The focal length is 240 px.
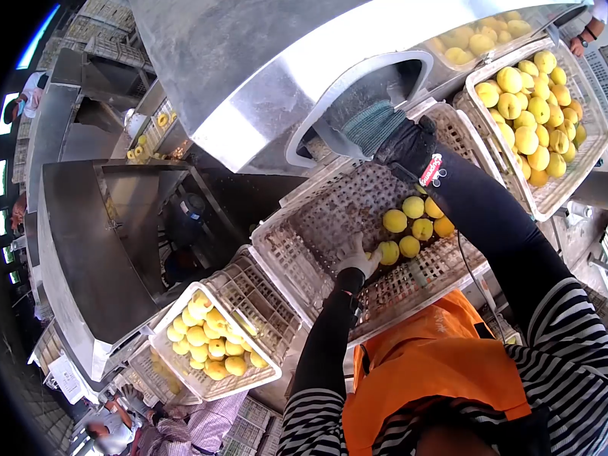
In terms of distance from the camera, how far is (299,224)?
0.75 metres

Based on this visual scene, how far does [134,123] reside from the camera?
1.02 meters

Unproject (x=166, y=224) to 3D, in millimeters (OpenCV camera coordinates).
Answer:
(-746, -26, 1105)

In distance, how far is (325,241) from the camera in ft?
2.42

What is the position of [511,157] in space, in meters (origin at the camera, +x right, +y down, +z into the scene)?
(0.413, -0.152, 0.317)

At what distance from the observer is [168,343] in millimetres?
794

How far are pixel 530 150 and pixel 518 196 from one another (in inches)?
4.95

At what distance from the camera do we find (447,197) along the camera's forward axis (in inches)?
8.47

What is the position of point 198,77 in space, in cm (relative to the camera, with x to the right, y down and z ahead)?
(-8.7, -11.6, 14.3)

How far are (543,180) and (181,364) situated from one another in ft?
4.76

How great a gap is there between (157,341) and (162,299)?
0.37 meters

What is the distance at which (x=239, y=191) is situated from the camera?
160.9 cm

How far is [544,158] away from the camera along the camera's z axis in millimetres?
324

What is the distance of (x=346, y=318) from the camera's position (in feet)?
1.34

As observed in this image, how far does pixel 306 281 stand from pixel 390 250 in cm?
25.6

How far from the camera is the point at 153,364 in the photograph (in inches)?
38.49
